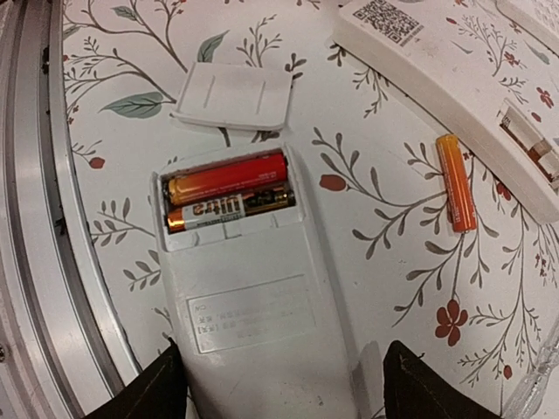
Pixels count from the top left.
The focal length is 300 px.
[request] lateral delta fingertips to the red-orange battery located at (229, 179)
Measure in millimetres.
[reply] Left by 19 mm.
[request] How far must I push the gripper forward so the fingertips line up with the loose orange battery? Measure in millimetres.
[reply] 42 mm.
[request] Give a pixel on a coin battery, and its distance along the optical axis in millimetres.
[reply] Not in this picture.
